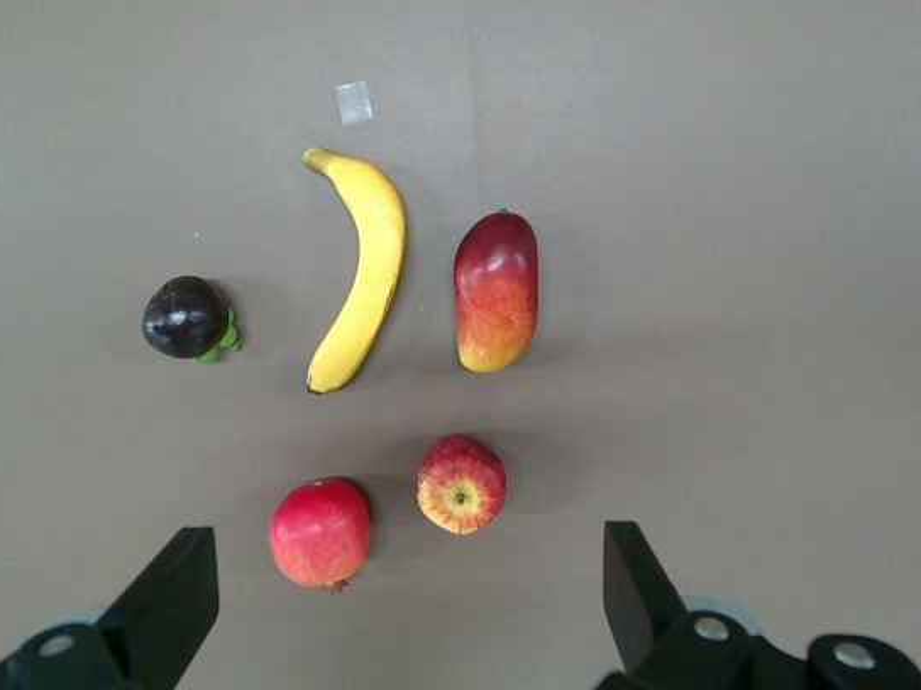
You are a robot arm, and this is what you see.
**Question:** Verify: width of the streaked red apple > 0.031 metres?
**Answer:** Yep.

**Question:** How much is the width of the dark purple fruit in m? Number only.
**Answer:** 0.058

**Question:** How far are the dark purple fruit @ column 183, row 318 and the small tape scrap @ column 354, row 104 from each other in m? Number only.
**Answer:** 0.206

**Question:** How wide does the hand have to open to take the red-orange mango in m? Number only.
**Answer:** 0.062

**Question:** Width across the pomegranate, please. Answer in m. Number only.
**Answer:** 0.076

